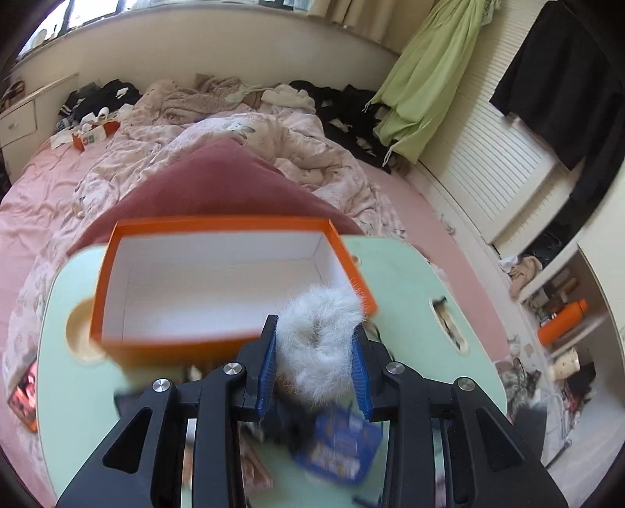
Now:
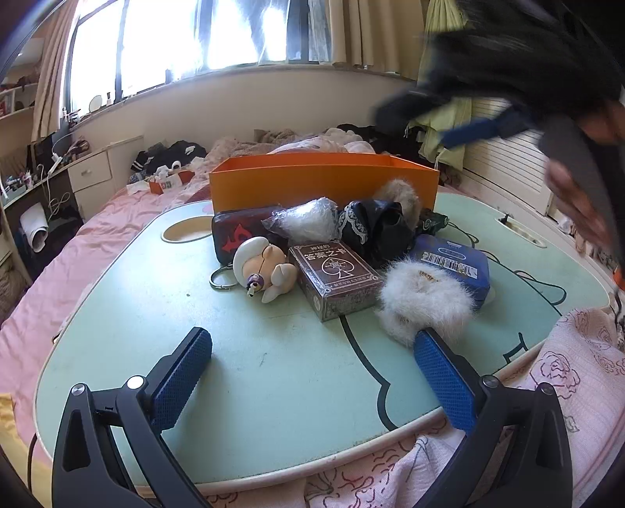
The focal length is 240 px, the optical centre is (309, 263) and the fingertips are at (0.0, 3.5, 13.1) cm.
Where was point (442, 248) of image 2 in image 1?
[338, 436]
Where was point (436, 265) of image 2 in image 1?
[320, 470]
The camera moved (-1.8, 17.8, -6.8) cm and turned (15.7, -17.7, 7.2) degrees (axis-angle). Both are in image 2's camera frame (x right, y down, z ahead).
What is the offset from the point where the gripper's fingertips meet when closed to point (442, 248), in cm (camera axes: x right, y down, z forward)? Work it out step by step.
Same point in image 1: (338, 436)
Lens distortion: too large to triangulate
Estimated depth ≈ 16.5 cm
Right of the camera ≈ 10.3 cm
Down from the camera ≈ -1.1 cm
From the fingertips = (right, down, depth) - fingertips = (10.3, -1.1, 16.5) - (0.0, 3.5, 13.1) = (10.3, -4.6, 3.4) cm
Would closing now pinch that exact spot? no
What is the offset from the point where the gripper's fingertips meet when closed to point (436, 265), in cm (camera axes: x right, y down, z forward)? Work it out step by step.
Same point in image 1: (320, 470)
Lens distortion: too large to triangulate
Estimated depth ≈ 14.8 cm
Right of the camera ≈ 8.7 cm
Down from the camera ≈ 0.2 cm
From the fingertips = (right, down, depth) - fingertips = (8.7, 0.2, 14.8) - (0.0, 3.5, 13.1) = (8.7, -3.3, 1.7) cm
Would closing now pinch that exact spot? no
